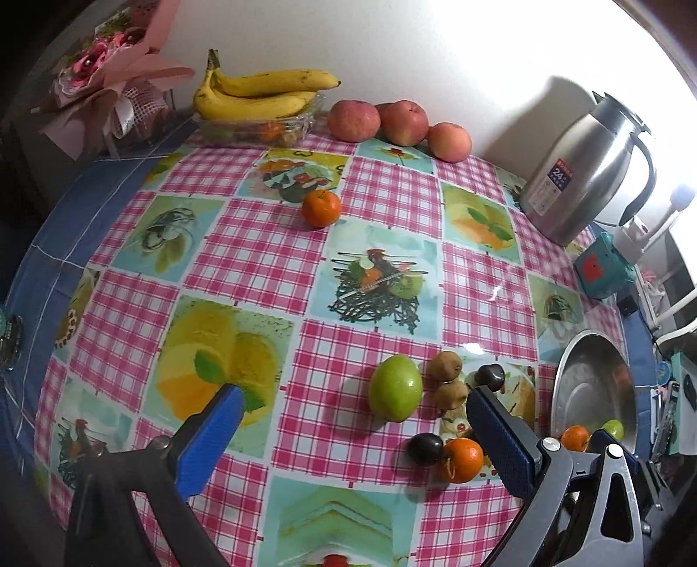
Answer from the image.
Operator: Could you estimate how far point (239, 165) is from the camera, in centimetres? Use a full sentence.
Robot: In camera coordinates, point (239, 165) has a depth of 29.5 centimetres.
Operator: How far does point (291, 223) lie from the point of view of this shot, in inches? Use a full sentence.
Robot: Point (291, 223) has a depth from the camera of 10.4 inches.
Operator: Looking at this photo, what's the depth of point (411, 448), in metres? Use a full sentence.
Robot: Seen from the camera, point (411, 448) lies at a depth of 0.177 metres.
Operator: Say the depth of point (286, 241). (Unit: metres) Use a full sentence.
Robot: Point (286, 241) is at a depth of 0.254 metres.
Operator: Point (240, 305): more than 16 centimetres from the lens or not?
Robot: Yes.
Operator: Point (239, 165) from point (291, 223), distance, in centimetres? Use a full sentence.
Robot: The distance from point (239, 165) to point (291, 223) is 13.4 centimetres.
